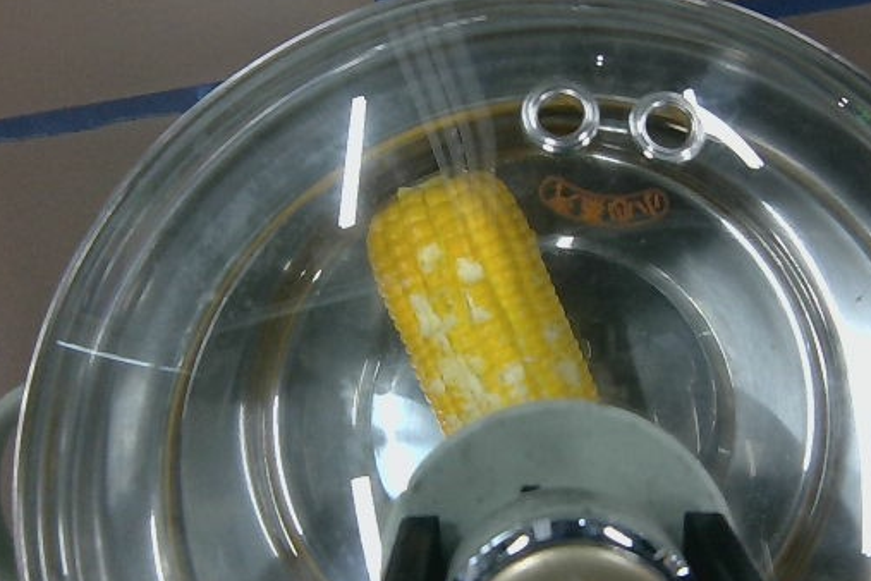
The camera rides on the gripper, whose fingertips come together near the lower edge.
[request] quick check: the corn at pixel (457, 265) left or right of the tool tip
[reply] left
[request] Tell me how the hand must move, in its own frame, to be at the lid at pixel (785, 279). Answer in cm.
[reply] right 7.4, up 4.5, forward 8.8
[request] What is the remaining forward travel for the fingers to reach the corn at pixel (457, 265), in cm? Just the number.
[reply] 7.1
